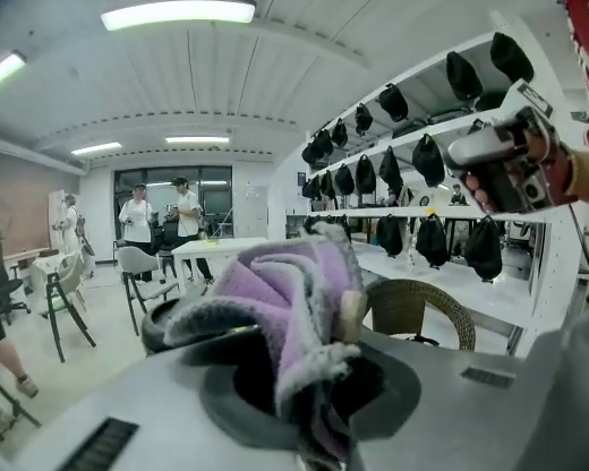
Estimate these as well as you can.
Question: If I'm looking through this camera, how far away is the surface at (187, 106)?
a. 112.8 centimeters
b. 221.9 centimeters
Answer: b

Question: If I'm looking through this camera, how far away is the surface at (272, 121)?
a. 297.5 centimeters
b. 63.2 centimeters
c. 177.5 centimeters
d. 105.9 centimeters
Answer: a

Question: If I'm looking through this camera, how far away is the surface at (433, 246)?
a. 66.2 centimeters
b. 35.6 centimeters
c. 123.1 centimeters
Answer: a

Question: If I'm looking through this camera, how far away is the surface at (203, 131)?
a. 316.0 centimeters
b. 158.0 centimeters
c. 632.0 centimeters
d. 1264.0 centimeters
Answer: a

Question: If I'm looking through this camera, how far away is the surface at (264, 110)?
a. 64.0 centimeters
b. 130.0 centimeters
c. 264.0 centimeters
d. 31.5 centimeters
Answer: c

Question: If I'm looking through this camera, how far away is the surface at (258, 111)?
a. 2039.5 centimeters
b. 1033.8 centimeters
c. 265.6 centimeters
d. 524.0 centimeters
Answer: c

